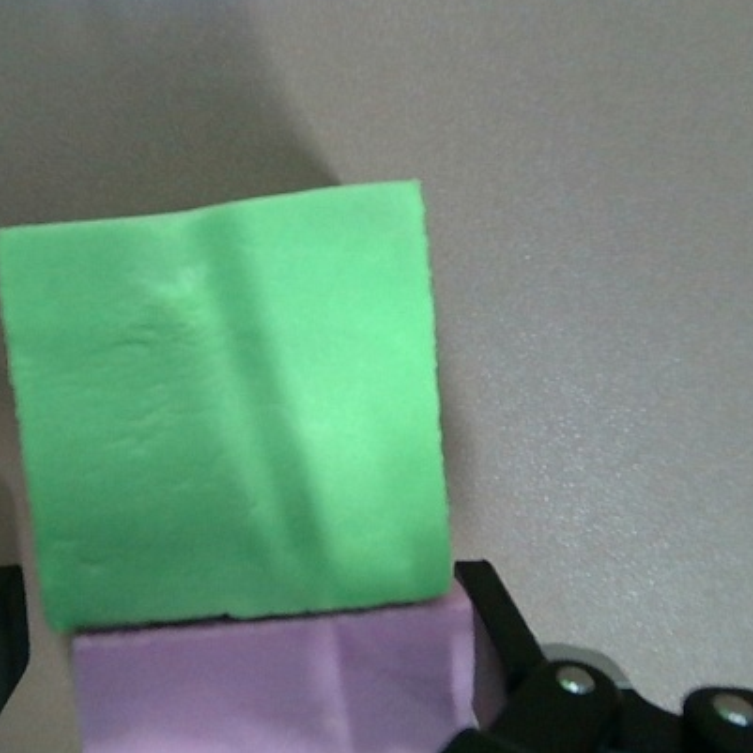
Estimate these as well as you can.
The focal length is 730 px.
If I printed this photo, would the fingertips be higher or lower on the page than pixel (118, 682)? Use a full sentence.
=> In the photo, the fingertips appear higher than pixel (118, 682).
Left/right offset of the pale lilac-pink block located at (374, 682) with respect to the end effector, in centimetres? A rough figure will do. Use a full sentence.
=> The lateral move that lines the hand up with the pale lilac-pink block located at (374, 682) is 2 cm to the right.
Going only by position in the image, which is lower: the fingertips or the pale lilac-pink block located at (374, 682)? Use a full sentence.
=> The pale lilac-pink block located at (374, 682) is lower in the image.
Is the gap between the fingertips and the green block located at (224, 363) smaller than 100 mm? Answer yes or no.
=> yes
